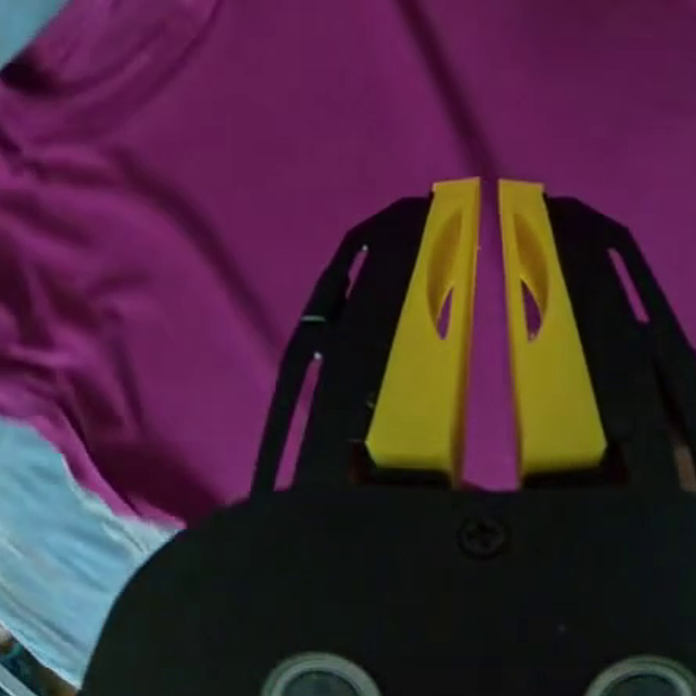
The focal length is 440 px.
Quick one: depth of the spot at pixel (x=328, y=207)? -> approximately 28.1 centimetres
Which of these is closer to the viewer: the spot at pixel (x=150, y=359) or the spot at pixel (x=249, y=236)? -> the spot at pixel (x=249, y=236)
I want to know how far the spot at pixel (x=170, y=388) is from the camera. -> approximately 38.1 centimetres
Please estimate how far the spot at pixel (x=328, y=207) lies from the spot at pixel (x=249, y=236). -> approximately 6.3 centimetres
